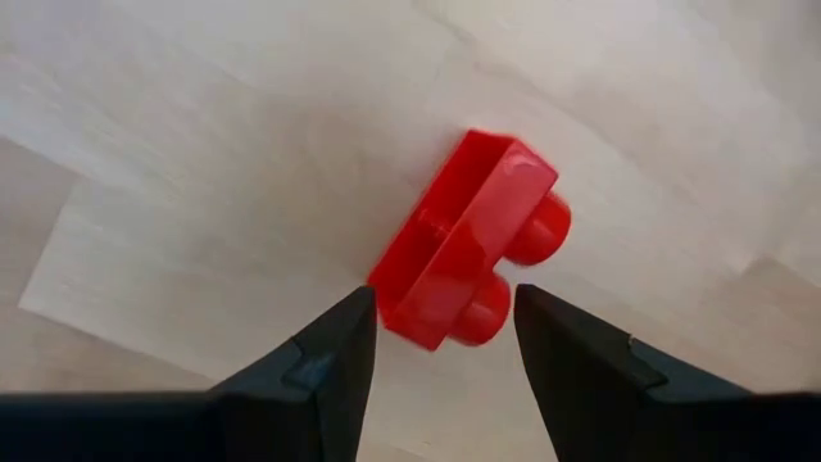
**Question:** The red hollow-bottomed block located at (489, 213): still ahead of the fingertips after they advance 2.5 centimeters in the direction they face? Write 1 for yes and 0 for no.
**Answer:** 0

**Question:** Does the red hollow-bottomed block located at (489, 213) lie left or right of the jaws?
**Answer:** Right, as far as I can tell.

